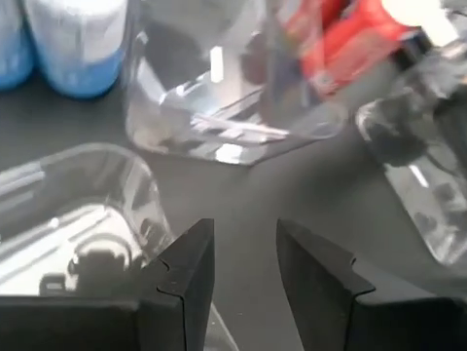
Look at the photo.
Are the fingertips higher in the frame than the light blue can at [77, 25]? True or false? False.
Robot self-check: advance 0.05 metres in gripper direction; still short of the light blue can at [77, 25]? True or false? True
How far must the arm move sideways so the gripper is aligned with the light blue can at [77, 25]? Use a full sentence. Lining my fingers up with the light blue can at [77, 25] takes a sideways move of 10.0 centimetres to the left.
